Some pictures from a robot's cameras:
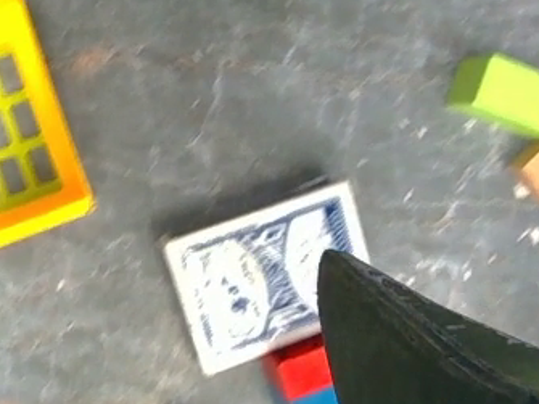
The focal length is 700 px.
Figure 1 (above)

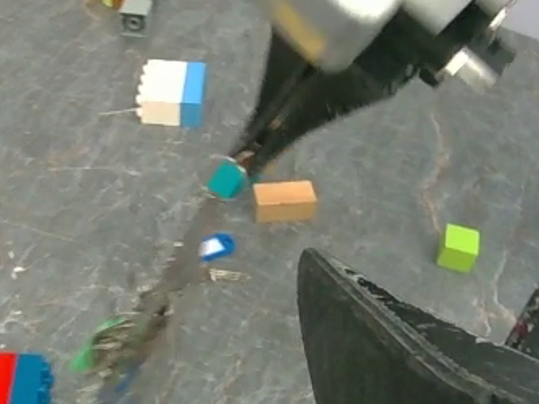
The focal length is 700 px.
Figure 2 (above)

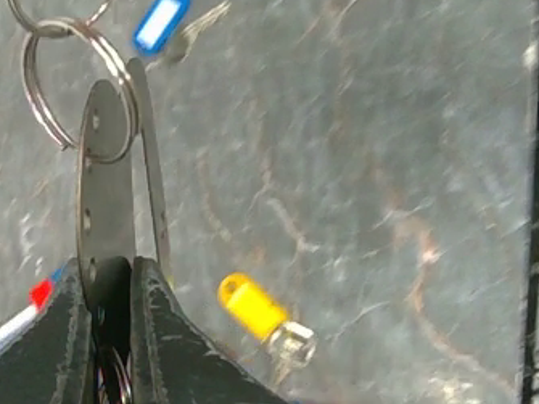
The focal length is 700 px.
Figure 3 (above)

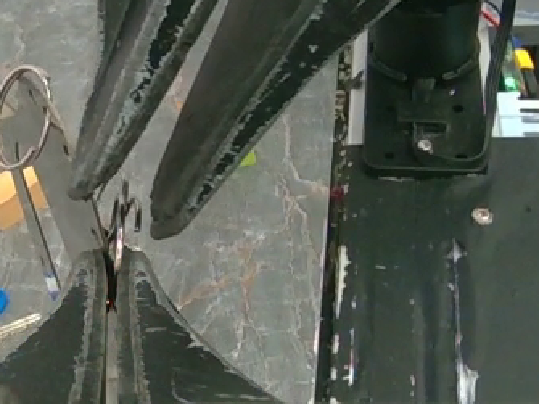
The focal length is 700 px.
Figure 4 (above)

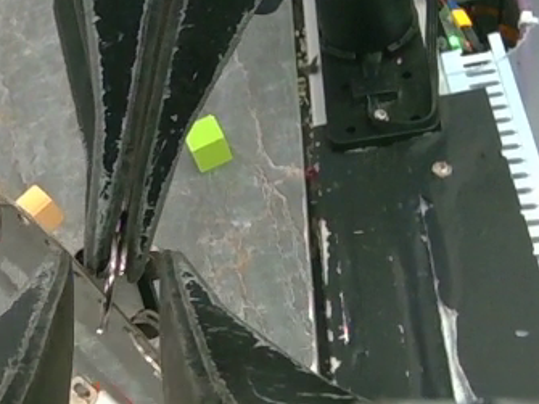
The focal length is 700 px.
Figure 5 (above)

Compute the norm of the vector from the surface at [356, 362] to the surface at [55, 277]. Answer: 29.1cm
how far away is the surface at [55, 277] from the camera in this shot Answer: 12.3cm
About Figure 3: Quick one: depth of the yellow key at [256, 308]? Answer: 40.0cm
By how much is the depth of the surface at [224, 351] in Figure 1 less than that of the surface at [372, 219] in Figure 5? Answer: 11.8cm
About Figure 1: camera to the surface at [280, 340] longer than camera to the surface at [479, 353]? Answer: yes
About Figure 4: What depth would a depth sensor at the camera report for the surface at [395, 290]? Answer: 39.7cm
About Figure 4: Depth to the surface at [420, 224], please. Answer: 42.1cm
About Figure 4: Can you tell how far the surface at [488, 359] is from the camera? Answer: 36.9cm
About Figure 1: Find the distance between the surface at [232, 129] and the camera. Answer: 33.2cm
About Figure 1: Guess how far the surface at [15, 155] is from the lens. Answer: 29.8cm
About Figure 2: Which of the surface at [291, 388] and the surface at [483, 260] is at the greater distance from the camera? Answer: the surface at [483, 260]
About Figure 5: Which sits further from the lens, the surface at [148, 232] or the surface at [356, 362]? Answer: the surface at [356, 362]
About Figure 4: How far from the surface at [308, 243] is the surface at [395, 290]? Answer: 5.5cm
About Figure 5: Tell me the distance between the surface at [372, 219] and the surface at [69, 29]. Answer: 30.0cm
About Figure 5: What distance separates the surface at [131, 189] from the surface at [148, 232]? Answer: 1.2cm
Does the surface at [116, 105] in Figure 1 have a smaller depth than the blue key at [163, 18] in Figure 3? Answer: yes
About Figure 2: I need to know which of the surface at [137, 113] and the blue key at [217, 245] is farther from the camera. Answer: the surface at [137, 113]
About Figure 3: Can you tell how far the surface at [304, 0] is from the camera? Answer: 39.9cm
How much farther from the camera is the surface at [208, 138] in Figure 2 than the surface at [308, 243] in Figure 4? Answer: 25.7cm
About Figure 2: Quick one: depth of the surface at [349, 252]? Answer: 60.3cm
